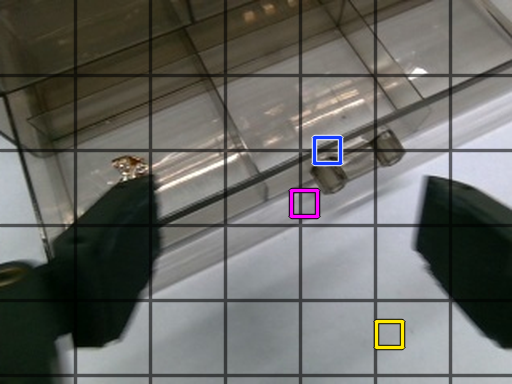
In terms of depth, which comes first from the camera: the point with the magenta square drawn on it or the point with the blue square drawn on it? the point with the blue square drawn on it
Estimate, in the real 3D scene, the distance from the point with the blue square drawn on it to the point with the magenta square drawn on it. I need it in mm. roughly 28mm
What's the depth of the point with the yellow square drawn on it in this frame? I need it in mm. roughly 122mm
